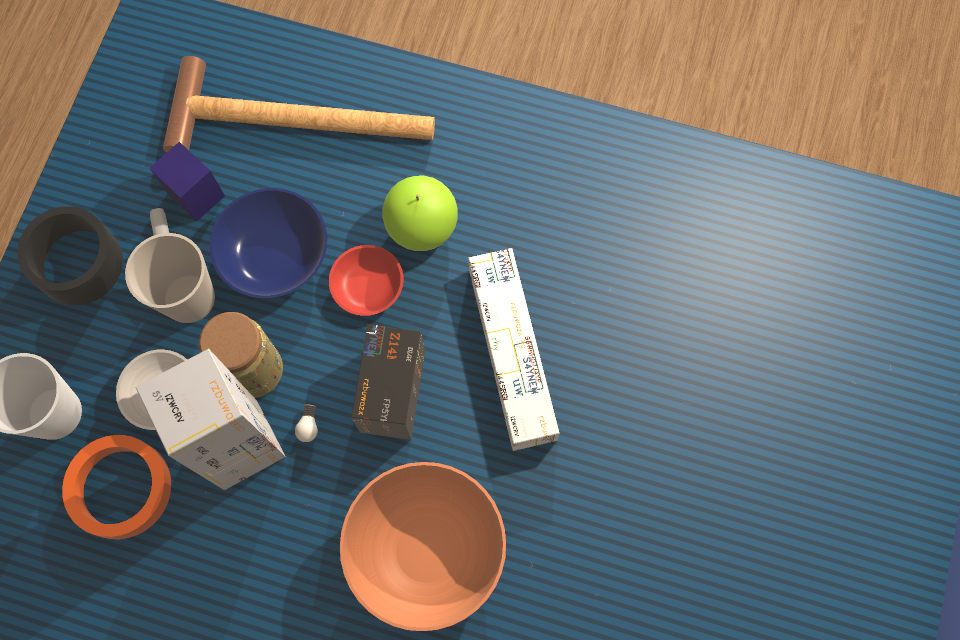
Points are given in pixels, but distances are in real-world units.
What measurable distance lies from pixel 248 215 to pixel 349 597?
1.353ft

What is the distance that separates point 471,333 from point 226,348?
257 mm

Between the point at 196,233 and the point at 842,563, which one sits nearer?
the point at 842,563

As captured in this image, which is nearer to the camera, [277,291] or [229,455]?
[229,455]

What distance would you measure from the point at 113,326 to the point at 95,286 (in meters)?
0.046

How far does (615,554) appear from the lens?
1066 mm

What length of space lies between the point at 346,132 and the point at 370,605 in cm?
51.4

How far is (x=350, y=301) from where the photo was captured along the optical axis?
1140 millimetres

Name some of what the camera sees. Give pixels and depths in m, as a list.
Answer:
- block (187, 181): 1.119 m
- box (388, 382): 1.042 m

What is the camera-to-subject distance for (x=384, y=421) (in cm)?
103.1

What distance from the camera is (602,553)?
1066 mm

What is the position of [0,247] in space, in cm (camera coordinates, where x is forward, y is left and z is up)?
(214.4, 94.4, 14.3)

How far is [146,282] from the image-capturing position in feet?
3.619

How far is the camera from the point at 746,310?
1138 mm

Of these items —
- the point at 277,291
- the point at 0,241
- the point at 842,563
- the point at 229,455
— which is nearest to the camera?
the point at 229,455

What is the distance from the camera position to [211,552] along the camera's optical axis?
1071 millimetres

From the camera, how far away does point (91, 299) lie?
45.01 inches

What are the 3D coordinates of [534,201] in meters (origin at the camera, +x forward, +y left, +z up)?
(1.177, -0.059, 0.128)
